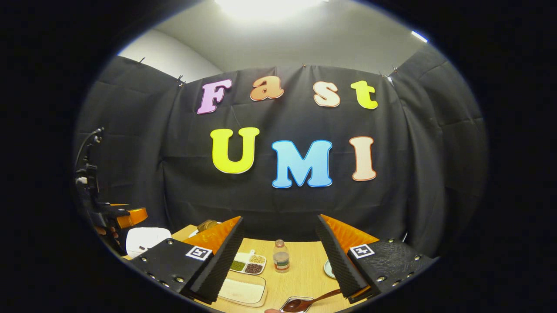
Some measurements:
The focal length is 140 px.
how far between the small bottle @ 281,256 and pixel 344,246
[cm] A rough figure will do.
Approximately 41 cm
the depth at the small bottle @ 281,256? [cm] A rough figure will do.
Approximately 36 cm
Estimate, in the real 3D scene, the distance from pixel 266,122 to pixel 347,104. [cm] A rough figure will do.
Approximately 54 cm
